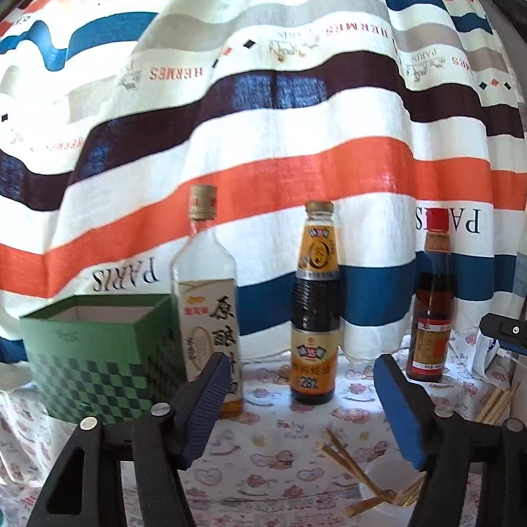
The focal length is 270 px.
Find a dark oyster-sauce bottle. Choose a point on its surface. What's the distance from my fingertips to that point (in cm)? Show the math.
Where the fingertips would meet: at (299, 356), depth ≈ 13.1 cm
Dark oyster-sauce bottle: at (316, 310), depth ≈ 29.7 cm
Ahead = object depth − fingertip depth = 29.7 − 13.1 = 16.6 cm
Right of the fingertips ≈ 2.0 cm
Down from the fingertips ≈ -0.9 cm
Total distance = √(ahead² + right² + down²) = √(16.6² + 2.0² + (-0.9)²) = 16.7 cm
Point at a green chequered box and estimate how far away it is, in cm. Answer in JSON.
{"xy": [102, 362], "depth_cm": 19.6}
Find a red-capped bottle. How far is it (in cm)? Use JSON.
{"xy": [431, 310], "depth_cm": 34.4}
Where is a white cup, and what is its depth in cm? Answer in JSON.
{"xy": [388, 483], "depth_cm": 24.2}
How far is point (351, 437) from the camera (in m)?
0.290
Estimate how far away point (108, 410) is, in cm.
20.5
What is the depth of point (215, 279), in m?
0.249
